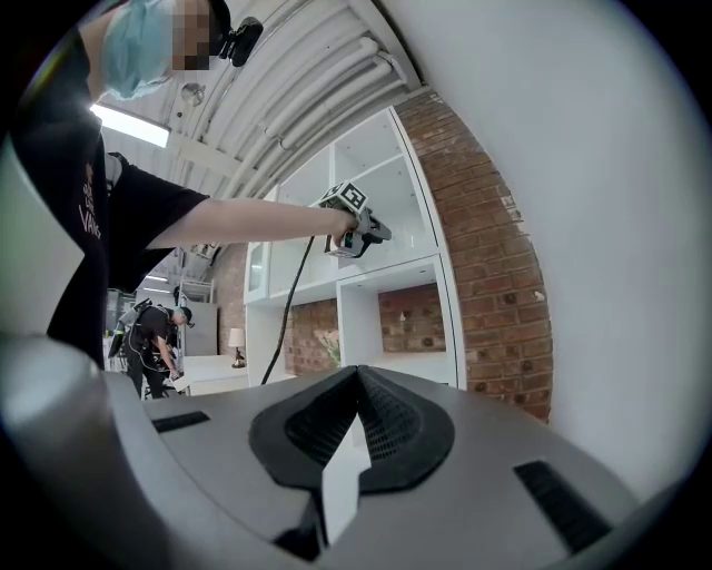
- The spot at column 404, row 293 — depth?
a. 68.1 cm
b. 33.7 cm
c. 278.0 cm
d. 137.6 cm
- a
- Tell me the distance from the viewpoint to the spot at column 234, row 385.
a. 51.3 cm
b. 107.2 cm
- b
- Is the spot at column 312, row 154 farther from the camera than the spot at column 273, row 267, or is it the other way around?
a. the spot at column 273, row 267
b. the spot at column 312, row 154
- b
